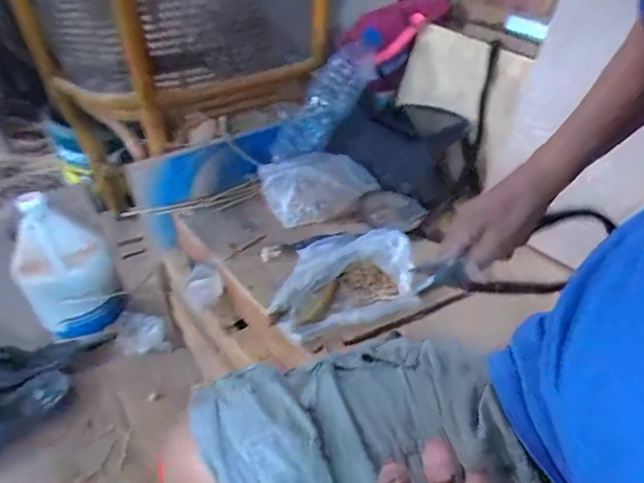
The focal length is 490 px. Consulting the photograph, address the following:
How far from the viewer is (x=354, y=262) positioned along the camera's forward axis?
0.619 metres

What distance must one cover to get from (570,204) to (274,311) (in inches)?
13.56

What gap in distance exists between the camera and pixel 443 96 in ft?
2.609

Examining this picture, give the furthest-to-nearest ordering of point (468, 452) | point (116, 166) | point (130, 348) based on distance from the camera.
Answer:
1. point (116, 166)
2. point (130, 348)
3. point (468, 452)

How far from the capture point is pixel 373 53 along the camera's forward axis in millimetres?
826

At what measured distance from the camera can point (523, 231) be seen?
0.454 metres

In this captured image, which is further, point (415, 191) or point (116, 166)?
point (116, 166)

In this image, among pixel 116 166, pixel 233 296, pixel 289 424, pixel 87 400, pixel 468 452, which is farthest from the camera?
pixel 116 166

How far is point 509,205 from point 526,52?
0.408m

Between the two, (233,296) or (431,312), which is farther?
(233,296)

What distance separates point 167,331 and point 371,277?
0.487 m

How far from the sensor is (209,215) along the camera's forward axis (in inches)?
29.45

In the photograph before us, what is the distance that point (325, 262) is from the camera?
0.619 metres

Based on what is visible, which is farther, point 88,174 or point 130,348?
point 88,174

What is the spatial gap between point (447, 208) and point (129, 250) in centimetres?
81.2

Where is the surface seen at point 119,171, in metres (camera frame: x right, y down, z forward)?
(-0.528, -0.182, 1.309)

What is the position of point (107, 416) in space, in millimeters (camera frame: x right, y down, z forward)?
(-345, 282, 807)

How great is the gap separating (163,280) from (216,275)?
0.205 metres

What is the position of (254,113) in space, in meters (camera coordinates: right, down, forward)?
(-0.142, -0.273, 1.056)

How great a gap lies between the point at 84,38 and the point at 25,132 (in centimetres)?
109.6

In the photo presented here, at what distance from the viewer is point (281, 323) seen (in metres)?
0.562

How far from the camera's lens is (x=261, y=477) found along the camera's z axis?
342mm

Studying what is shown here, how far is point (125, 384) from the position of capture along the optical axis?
861mm
